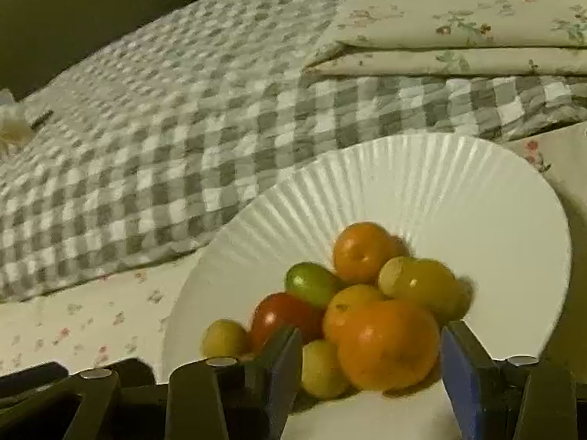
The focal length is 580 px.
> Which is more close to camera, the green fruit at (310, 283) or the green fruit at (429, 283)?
The green fruit at (429, 283).
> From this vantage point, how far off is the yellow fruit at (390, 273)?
278 millimetres.
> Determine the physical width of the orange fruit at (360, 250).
34 millimetres.
